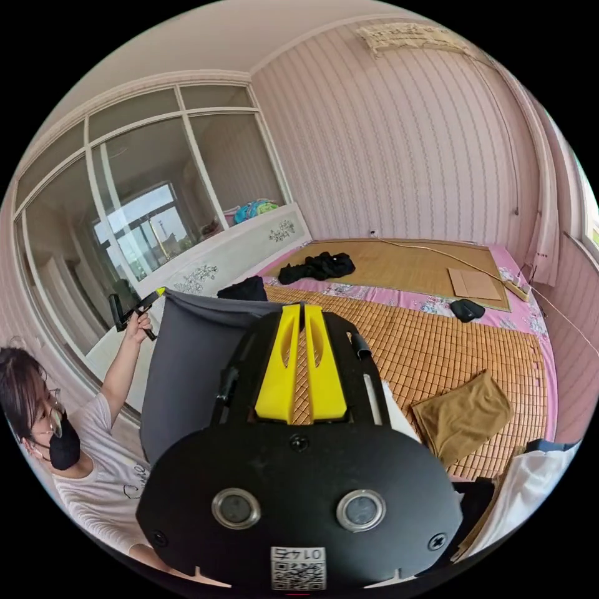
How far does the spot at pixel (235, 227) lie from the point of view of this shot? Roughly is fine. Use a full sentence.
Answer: The range from the camera to the spot at pixel (235, 227) is 53 inches.
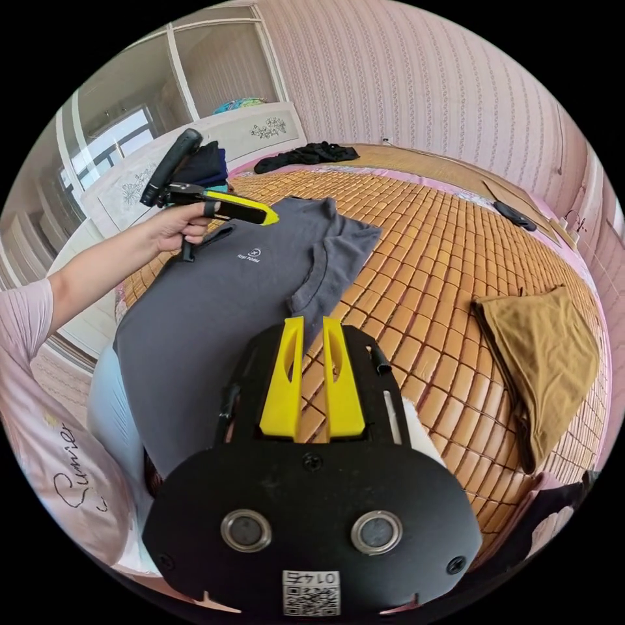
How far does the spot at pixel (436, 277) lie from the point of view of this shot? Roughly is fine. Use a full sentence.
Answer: The range from the camera to the spot at pixel (436, 277) is 9 inches.
